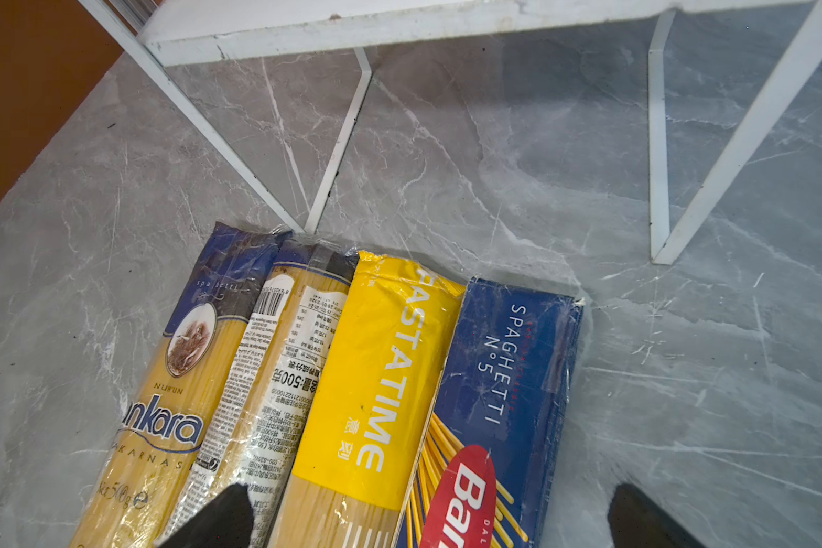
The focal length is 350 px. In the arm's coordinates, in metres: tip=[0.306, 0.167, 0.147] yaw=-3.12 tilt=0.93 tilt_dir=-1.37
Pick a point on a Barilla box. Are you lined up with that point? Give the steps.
Barilla box: at (466, 547)
Where the gripper would land if lowered straight down: (475, 491)
Error right in the picture ≈ -0.005 m
Error up in the picture ≈ -0.022 m
Picture right, in the arm's axes = (cos(yaw), sin(yaw)) = (cos(-3.12), sin(-3.12)) = (-1.000, -0.022)
Picture up, in the arm's axes = (-sin(yaw), cos(yaw)) = (0.022, -1.000)
Move = error right · picture right + error up · picture up = -0.005 · (-1.000, -0.022) + (-0.022) · (0.022, -1.000) = (0.005, 0.022) m
New position = tip + move = (0.306, 0.167) + (0.005, 0.022) = (0.311, 0.189) m
Distance to move = √(0.005² + 0.022²) = 0.023 m
Lined up (within 0.02 m)? 0.023 ≥ 0.02, so no
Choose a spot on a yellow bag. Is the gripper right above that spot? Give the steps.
Yellow bag: at (333, 532)
Where the gripper would land if lowered straight down: (475, 491)
Error right in the picture ≈ -0.079 m
Error up in the picture ≈ -0.018 m
Picture right, in the arm's axes = (cos(yaw), sin(yaw)) = (cos(-3.12), sin(-3.12)) = (-1.000, -0.022)
Picture up, in the arm's axes = (-sin(yaw), cos(yaw)) = (0.022, -1.000)
Move = error right · picture right + error up · picture up = -0.079 · (-1.000, -0.022) + (-0.018) · (0.022, -1.000) = (0.079, 0.020) m
New position = tip + move = (0.306, 0.167) + (0.079, 0.020) = (0.385, 0.187) m
Distance to move = √(0.079² + 0.020²) = 0.081 m
Lined up (within 0.02 m)? 0.081 ≥ 0.02, so no
